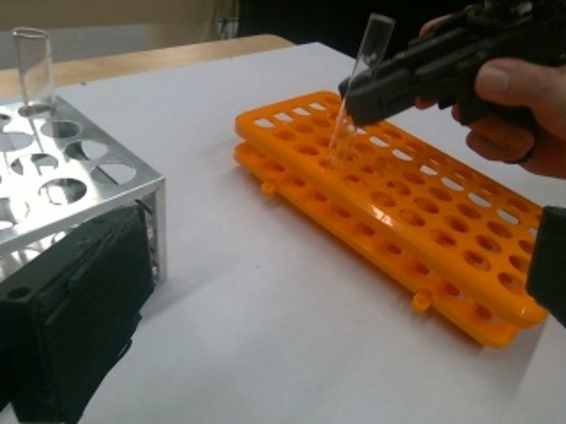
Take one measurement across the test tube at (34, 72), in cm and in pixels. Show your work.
Actual span ≈ 4.2 cm
Edges: (31, 29), (38, 114)
Span in pixels = sqrt((38 - 31)^2 + (114 - 29)^2) = 85 px
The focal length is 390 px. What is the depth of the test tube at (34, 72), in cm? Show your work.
Distance = focal length * actual span / span in pixels = 390 * 4.2 / 85 = 19.3 cm
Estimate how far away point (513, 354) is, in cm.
24.0
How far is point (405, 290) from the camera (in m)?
0.262
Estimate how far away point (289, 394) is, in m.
0.192
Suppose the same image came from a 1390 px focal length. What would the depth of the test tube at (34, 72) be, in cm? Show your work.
Distance = focal length * actual span / span in pixels = 1390 * 4.2 / 85 = 68.7 cm
